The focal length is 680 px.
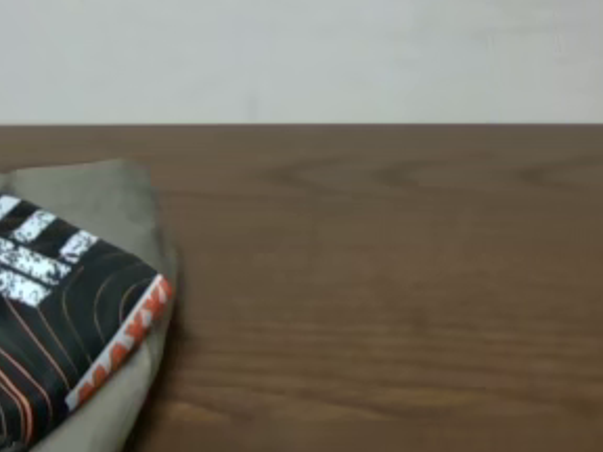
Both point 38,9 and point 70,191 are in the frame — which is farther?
point 38,9

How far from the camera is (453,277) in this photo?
41.1cm

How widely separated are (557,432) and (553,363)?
48mm

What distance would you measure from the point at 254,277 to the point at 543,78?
13.06 inches

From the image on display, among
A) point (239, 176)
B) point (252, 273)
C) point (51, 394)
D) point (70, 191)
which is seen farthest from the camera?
point (239, 176)

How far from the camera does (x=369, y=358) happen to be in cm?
35.3

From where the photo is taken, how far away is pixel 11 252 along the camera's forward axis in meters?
0.30

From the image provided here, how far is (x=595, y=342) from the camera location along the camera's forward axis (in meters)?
0.35

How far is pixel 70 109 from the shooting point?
63.2 cm

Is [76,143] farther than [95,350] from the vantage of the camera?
Yes

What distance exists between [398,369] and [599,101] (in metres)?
0.38

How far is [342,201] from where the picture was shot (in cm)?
49.5

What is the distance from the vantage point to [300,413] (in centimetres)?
32.4

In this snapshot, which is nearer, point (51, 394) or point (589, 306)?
point (51, 394)

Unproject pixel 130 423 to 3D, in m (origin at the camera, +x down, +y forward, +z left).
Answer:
(0.085, 0.297, 0.072)

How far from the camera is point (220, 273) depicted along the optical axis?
42.6cm

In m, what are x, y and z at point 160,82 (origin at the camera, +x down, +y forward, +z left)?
(-0.126, 0.611, 0.123)

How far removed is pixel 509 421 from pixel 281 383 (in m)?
0.11

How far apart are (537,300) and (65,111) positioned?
451 millimetres

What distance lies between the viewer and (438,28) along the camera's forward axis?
1.856 ft

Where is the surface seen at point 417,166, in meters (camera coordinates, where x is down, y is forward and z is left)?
(-0.048, 0.540, -0.094)

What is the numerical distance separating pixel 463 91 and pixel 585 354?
308 mm

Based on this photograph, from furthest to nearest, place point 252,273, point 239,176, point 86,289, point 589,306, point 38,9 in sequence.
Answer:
point 38,9 > point 239,176 > point 252,273 > point 589,306 > point 86,289
